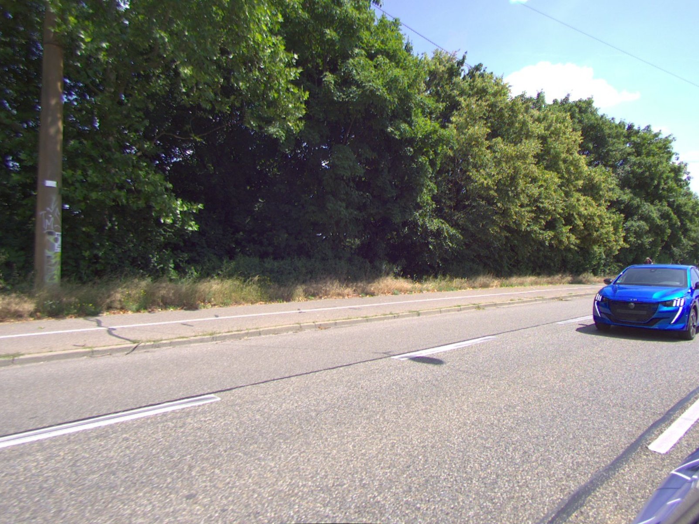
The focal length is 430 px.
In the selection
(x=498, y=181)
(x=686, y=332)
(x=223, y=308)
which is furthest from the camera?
(x=498, y=181)

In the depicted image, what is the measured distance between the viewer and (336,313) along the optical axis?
10946mm

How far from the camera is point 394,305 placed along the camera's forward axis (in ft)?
41.6

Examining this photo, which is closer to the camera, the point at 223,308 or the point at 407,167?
the point at 223,308

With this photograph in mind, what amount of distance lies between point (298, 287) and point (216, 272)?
2.54m

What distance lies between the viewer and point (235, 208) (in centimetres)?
1591

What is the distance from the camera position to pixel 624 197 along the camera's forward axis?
30.9m

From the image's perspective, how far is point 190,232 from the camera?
14188 mm

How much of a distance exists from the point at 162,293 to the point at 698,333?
38.7 feet

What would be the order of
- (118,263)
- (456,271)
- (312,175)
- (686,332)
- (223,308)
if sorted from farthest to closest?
(456,271) → (312,175) → (118,263) → (223,308) → (686,332)

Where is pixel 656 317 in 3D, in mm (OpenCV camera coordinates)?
(6025, 1050, 8716)

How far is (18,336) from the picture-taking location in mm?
7150

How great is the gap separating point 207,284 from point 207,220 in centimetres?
465

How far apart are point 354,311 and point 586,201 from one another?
20.8 m

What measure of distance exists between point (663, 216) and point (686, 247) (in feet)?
24.7

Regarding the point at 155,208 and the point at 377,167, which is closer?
the point at 155,208

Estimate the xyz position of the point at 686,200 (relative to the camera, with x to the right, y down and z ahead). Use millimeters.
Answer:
(25865, -4532, 34041)

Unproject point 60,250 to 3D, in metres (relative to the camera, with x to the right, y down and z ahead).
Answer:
(-7.61, -0.28, 11.15)

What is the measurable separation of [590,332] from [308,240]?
989 centimetres

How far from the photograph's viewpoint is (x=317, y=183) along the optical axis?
16159mm

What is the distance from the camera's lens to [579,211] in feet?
84.3

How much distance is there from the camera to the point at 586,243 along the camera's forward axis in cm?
2679
